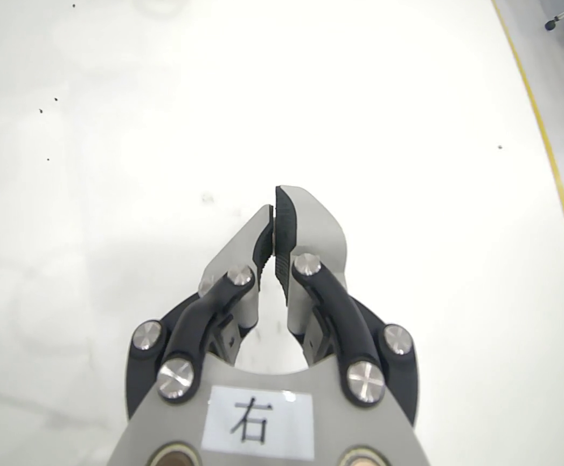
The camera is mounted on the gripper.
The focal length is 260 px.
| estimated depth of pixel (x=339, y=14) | 20.7 centimetres. |
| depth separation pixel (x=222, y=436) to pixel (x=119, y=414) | 9.2 centimetres. |
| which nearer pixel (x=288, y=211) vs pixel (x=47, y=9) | Pixel (x=288, y=211). |
